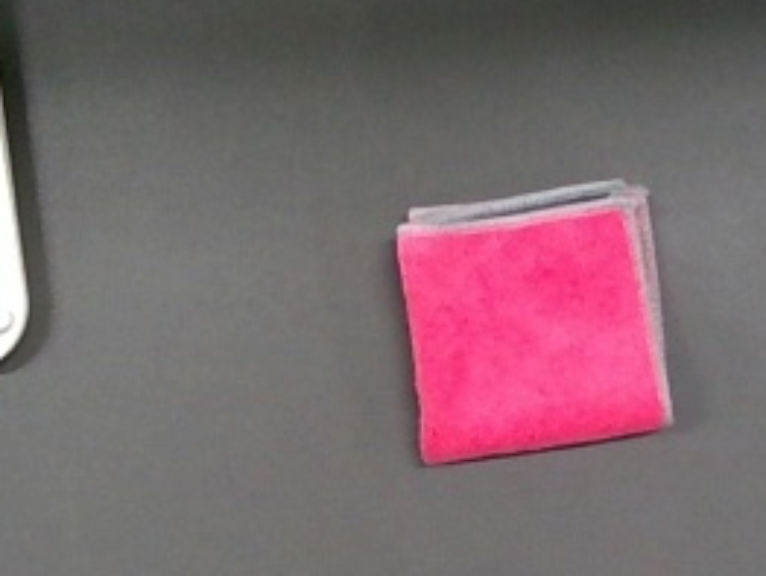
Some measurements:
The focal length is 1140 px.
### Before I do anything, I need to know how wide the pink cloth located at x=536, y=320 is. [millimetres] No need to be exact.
Just about 118 millimetres.

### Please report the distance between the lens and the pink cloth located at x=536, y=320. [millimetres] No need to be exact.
Close to 537 millimetres.

